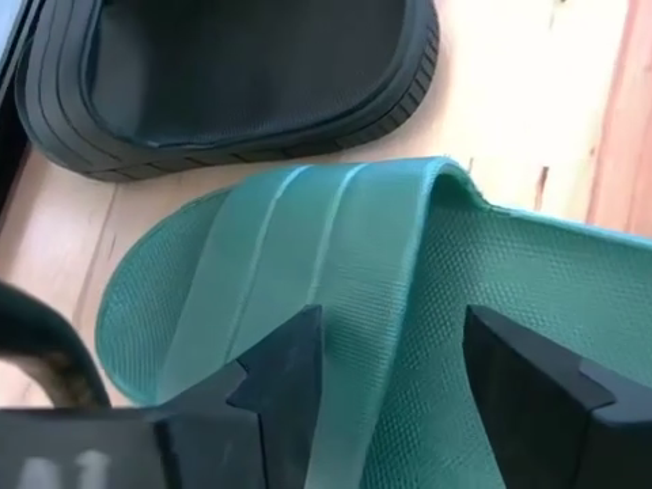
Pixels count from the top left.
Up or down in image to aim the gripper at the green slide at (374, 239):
up
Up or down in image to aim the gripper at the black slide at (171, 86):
up
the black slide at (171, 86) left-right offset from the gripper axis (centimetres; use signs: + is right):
-9.8
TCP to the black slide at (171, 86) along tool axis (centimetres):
12.3
